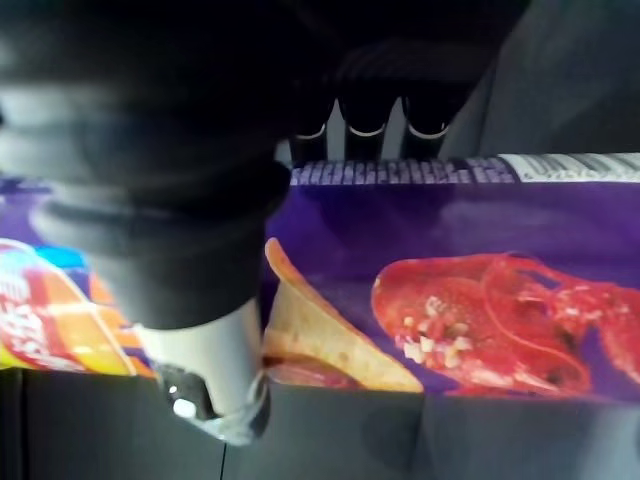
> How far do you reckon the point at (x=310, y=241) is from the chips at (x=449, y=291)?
3.8cm
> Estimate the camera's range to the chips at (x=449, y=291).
7.6cm
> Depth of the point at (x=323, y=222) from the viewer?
8.1cm
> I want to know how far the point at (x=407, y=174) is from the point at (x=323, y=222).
3.0cm
